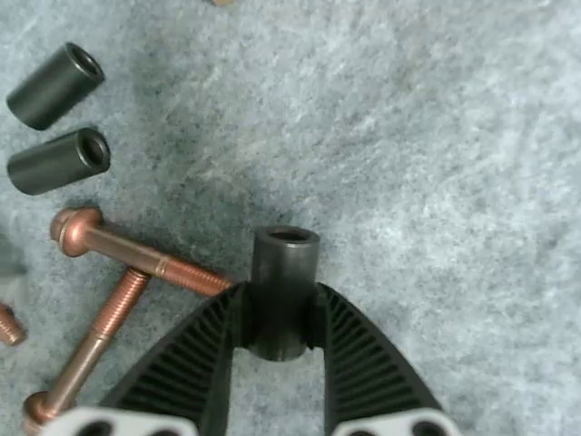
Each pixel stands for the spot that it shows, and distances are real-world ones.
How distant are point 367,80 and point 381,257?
6.0cm

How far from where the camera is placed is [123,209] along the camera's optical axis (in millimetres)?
161

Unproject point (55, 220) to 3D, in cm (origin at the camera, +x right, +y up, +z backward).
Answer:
(-9.3, -0.1, -15.6)

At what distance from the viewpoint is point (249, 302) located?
11.7 cm

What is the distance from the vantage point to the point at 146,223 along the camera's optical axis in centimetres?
15.8

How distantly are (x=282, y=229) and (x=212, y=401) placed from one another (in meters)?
0.053

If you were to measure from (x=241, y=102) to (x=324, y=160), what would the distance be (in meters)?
0.039

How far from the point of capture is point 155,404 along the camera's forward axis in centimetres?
7.9

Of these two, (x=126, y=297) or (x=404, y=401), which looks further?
(x=126, y=297)

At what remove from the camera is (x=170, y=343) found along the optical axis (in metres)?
0.094

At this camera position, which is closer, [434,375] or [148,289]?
[434,375]

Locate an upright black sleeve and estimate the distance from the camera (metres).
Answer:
[283, 282], 0.111 metres

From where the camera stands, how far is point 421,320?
5.19 inches

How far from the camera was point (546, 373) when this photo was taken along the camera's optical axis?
12.4 centimetres

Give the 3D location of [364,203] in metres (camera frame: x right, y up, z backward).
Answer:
(0.021, 0.005, -0.137)

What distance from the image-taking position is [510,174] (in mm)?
127

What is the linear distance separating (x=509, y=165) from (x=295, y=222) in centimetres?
7.1
